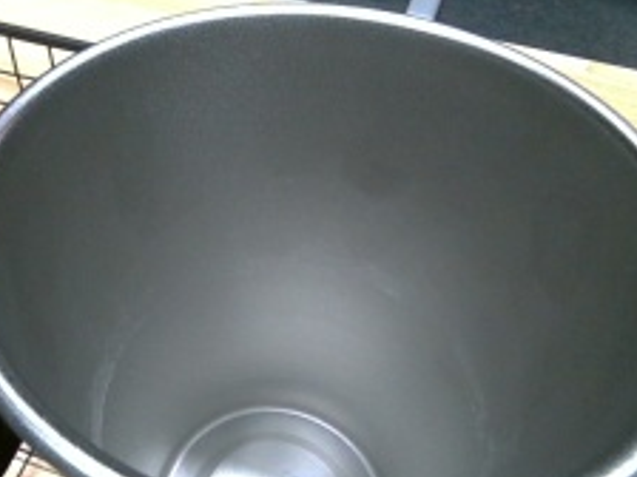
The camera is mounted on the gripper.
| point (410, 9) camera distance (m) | 1.45 |
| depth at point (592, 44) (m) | 1.48 |
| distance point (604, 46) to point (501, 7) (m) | 0.25 |
